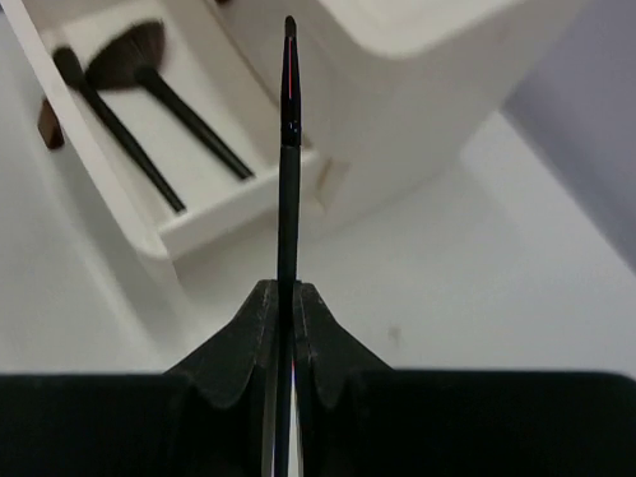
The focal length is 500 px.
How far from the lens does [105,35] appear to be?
40.0cm

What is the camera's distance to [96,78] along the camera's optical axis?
1.247 ft

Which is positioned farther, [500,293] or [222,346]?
[500,293]

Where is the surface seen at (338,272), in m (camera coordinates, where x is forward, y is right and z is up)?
(0.455, 0.018, -0.030)

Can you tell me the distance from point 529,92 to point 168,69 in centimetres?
39.2

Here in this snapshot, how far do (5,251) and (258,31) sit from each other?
0.914ft

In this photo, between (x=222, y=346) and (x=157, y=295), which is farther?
(x=157, y=295)

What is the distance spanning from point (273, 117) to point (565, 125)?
0.334 meters

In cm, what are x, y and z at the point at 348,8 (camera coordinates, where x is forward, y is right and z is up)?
(24.0, 1.5, 11.2)

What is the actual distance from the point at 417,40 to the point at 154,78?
23.1 centimetres

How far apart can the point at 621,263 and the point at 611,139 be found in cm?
12.5

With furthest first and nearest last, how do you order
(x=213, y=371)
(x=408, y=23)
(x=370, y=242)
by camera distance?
1. (x=370, y=242)
2. (x=408, y=23)
3. (x=213, y=371)

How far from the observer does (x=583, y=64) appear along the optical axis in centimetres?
49.4

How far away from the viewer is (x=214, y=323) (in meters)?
0.414

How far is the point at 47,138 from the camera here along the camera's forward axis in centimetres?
33.0

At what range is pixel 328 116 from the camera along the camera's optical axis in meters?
0.286

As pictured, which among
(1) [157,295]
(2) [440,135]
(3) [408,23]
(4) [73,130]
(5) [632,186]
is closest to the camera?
(3) [408,23]

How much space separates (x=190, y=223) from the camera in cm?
29.3

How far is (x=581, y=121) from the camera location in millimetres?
527

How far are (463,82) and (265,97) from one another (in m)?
0.163

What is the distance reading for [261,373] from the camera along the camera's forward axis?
8.2 centimetres

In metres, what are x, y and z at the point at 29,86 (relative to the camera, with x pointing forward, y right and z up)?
(0.458, -0.278, 0.147)
